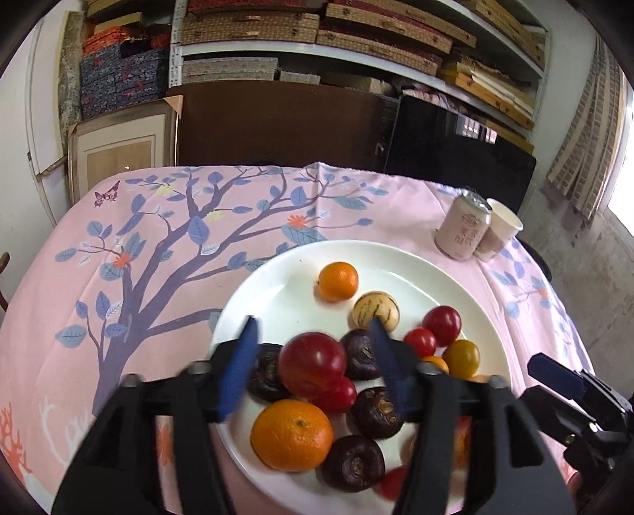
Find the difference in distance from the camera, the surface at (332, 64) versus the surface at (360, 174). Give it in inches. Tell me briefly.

With the surface at (360, 174) set to zero depth, the surface at (332, 64) sits at 14.3 inches.

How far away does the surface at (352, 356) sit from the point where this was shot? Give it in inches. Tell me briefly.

The distance between the lens and the surface at (352, 356) is 6.4 inches.

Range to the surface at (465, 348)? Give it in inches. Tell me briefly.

In camera coordinates, the surface at (465, 348) has a depth of 6.4 inches.

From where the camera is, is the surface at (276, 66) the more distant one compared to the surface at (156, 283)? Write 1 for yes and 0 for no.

1

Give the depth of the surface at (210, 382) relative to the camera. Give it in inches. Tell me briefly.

The distance between the lens and the surface at (210, 382) is 2.7 inches.

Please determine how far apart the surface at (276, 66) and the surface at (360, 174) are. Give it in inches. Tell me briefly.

The straight-line distance between the surface at (276, 66) and the surface at (360, 174) is 28.3 inches.

